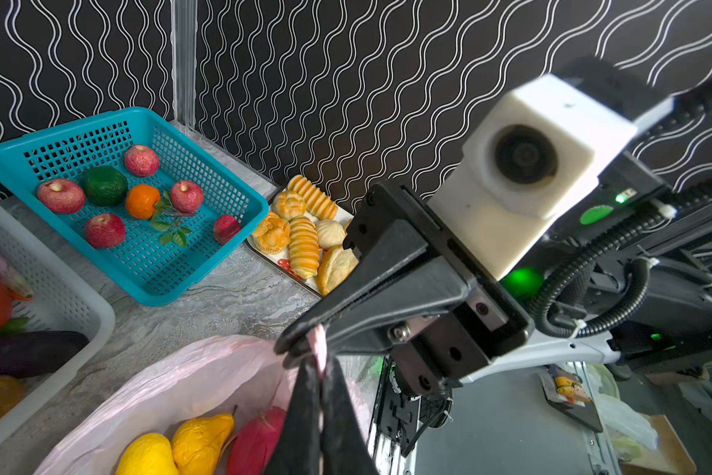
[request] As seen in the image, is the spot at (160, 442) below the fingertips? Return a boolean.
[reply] True.
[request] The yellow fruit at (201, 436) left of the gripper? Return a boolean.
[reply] True
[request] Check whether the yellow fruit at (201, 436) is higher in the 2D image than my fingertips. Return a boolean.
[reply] False.
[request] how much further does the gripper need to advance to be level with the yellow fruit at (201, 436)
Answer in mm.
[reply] Depth-wise, along the approach, the yellow fruit at (201, 436) lies in front of the fingers by 127 mm.
